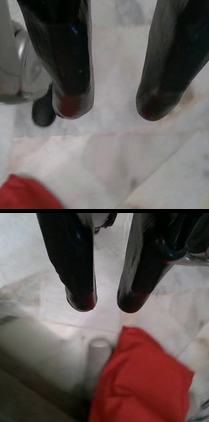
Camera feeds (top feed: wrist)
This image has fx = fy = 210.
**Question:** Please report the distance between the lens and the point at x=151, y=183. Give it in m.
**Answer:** about 0.61 m

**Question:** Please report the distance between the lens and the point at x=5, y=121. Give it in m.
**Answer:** about 0.58 m

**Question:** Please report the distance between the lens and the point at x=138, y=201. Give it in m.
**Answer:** about 0.60 m

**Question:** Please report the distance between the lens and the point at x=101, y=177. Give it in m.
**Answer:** about 0.60 m

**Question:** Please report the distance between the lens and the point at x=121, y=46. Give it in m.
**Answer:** about 0.63 m

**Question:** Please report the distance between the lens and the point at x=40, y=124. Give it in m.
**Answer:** about 0.56 m

